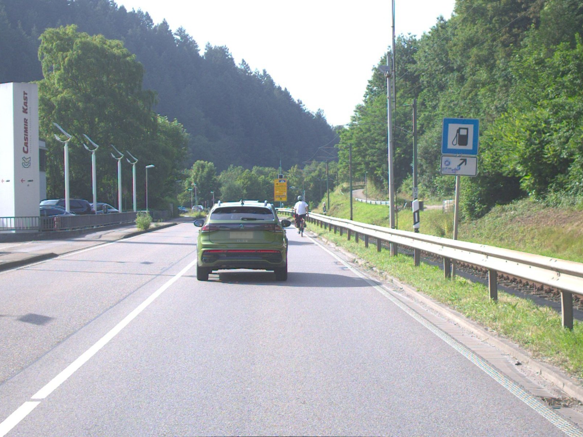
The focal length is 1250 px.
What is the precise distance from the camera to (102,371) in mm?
10984

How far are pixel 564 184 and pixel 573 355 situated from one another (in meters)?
49.0

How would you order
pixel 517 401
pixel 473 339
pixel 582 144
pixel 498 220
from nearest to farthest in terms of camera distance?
1. pixel 517 401
2. pixel 473 339
3. pixel 582 144
4. pixel 498 220

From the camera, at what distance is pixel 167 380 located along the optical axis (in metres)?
10.6

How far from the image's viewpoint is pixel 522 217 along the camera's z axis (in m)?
61.8

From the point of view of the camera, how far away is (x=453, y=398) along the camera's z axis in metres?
9.72

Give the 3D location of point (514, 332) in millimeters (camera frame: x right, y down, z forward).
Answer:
(2384, 1213, 13397)

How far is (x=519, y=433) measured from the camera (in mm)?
8332

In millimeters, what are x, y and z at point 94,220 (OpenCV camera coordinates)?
(-8564, 102, 54078)

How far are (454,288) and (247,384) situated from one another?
30.0 ft

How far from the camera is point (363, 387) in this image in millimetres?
10241

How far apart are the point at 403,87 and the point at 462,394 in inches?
783

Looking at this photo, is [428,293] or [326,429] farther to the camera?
[428,293]

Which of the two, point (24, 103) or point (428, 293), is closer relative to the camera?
point (428, 293)

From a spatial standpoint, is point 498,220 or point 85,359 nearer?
point 85,359

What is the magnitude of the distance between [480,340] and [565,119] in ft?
142

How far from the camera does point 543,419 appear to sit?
8857mm

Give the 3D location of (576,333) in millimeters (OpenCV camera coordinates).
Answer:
(2827, 1135, 12422)

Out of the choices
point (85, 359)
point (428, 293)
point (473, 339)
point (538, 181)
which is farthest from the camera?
point (538, 181)

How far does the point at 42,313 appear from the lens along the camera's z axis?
16.8m

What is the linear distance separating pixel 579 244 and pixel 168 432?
39.5 m

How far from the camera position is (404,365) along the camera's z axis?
11713mm

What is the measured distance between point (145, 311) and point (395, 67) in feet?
45.1
